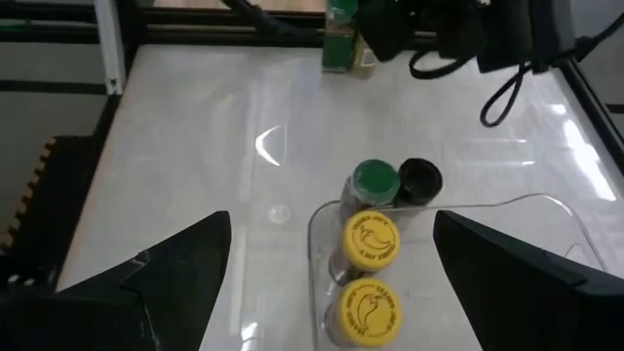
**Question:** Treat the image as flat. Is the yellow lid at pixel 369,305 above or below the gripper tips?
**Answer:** below

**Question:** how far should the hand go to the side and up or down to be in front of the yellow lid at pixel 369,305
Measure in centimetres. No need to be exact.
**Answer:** right by 3 cm; down by 12 cm

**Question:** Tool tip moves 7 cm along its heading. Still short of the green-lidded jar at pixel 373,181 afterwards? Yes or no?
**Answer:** yes

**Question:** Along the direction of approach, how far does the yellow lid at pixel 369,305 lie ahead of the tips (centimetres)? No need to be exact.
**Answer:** 10 cm

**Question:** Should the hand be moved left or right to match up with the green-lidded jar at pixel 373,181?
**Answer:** right

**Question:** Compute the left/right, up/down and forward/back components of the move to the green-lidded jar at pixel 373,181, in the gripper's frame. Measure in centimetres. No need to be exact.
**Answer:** right by 5 cm; down by 6 cm; forward by 18 cm

